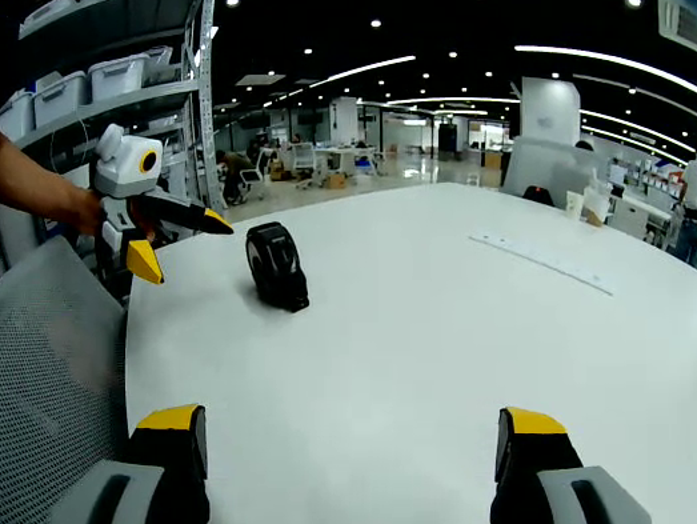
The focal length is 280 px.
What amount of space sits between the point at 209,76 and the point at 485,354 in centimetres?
113.8

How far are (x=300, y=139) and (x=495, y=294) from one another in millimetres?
5607

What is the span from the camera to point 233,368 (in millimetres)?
225

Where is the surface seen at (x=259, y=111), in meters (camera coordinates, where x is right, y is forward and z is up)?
(-1.857, 5.081, 3.149)

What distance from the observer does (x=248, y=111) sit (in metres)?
5.03

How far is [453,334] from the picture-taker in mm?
257

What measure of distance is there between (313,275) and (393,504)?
0.30 m

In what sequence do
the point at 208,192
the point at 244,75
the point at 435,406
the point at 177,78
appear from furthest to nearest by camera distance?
the point at 244,75 > the point at 177,78 > the point at 208,192 > the point at 435,406

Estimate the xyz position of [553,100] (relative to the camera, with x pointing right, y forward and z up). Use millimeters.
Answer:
(3593, 3388, 2906)

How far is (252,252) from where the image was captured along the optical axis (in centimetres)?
33.0

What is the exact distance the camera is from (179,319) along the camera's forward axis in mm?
295

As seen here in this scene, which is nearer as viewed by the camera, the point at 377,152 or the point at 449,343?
the point at 449,343

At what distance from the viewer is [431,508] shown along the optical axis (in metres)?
0.11

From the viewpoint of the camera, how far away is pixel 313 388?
0.676ft

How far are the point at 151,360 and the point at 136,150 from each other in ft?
0.73

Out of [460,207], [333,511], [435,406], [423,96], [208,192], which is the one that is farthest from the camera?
[423,96]

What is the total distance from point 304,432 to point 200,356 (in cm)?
13.6

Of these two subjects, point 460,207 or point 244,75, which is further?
point 244,75

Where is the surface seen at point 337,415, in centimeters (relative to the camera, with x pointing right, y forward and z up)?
(-0.8, 18.2, -11.0)

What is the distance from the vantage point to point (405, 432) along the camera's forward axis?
0.17m

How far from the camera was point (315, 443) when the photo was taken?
0.16m

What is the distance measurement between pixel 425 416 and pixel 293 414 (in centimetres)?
9.6

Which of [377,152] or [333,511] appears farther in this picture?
[377,152]
